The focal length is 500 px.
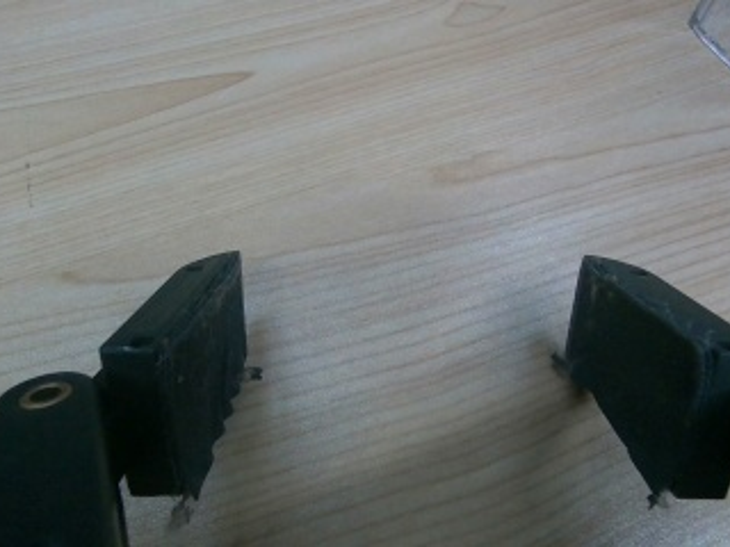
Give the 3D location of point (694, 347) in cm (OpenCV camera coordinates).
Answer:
(4.2, 0.9, 6.2)

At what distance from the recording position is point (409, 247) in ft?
0.384

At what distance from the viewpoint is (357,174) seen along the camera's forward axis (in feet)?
0.418

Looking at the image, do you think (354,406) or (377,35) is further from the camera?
(377,35)

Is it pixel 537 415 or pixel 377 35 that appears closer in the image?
pixel 537 415

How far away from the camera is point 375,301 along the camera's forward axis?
4.34 inches

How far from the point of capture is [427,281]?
11.3cm

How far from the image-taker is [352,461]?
9.4cm

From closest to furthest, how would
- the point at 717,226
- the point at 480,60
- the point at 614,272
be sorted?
the point at 614,272 < the point at 717,226 < the point at 480,60

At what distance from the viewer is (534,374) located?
0.102m

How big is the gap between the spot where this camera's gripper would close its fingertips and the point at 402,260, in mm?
11

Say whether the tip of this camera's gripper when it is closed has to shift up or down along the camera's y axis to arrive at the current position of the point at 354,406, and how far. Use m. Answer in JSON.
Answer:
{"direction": "down", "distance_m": 0.019}

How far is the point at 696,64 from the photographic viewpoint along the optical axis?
14.8 cm

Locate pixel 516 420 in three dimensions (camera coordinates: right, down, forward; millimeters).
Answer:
(30, 29, 98)

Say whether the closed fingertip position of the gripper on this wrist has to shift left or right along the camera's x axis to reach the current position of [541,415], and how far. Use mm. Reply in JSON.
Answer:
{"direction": "right", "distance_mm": 26}

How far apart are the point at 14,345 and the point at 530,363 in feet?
0.359

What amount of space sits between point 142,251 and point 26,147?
0.050 m

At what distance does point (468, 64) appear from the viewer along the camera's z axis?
5.81 inches

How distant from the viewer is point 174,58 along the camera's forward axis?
0.148 metres

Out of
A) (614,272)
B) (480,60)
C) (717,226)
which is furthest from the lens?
(480,60)

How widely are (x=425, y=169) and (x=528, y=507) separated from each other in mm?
81

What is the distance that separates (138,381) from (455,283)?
2.84 inches

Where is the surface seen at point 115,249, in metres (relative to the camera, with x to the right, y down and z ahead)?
(-0.059, -0.006, 0.116)

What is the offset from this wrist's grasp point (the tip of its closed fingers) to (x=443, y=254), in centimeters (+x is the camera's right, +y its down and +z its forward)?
(0.9, -1.2, 0.3)

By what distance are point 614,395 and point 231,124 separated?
0.370ft

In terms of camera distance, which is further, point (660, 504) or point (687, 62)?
point (687, 62)

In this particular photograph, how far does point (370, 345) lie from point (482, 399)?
2.5cm
